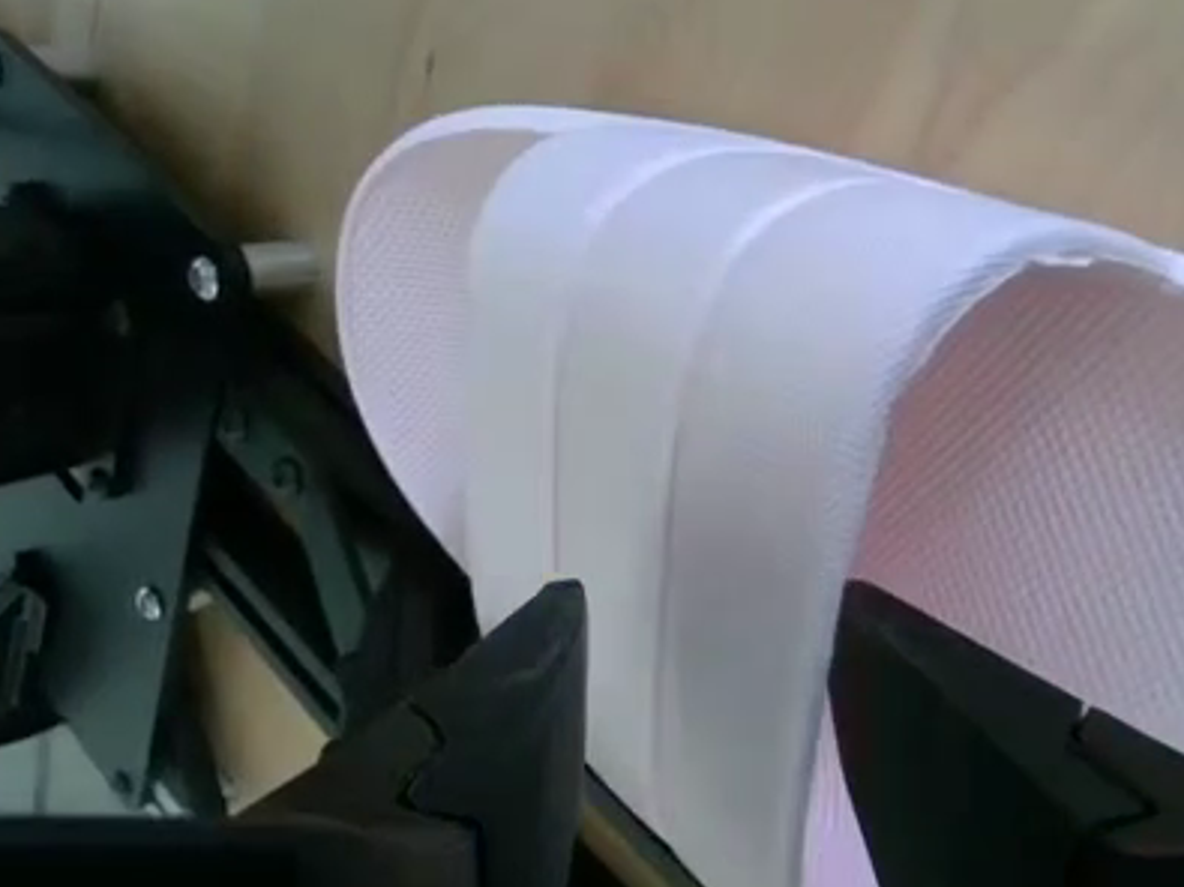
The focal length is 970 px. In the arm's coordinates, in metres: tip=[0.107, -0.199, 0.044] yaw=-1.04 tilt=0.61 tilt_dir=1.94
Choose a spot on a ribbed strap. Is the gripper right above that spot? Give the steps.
Ribbed strap: pixel (708, 501)
Going straight down, the gripper lands at: (683, 620)
Offset right in the picture ≈ 0.003 m
Offset up in the picture ≈ 0.015 m
Picture right, in the arm's axes = (cos(yaw), sin(yaw)) = (cos(-1.04), sin(-1.04)) = (0.506, -0.862)
Picture up, in the arm's axes = (-sin(yaw), cos(yaw)) = (0.862, 0.506)
Move = offset right * picture right + offset up * picture up = 0.003 * (0.506, -0.862) + 0.015 * (0.862, 0.506) = (0.014, 0.005) m
Target = tip + move = (0.107, -0.199) + (0.014, 0.005) = (0.121, -0.194) m
Distance to move = sqrt(0.014^2 + 0.005^2) = 0.015 m
Lined up (within 0.02 m)? 0.015 < 0.02, so yes
